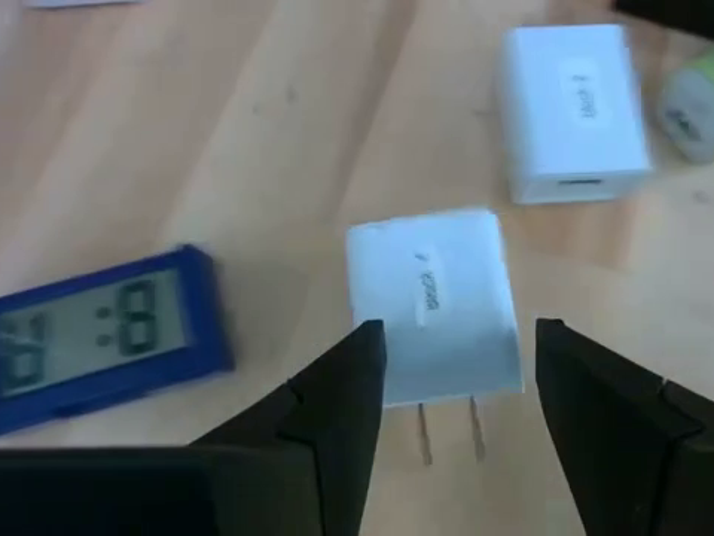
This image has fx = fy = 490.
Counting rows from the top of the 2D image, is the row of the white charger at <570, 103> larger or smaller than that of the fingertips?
smaller

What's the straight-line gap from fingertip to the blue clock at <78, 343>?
102 mm

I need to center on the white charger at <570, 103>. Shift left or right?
right

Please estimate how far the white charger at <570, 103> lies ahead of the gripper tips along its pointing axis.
43 mm

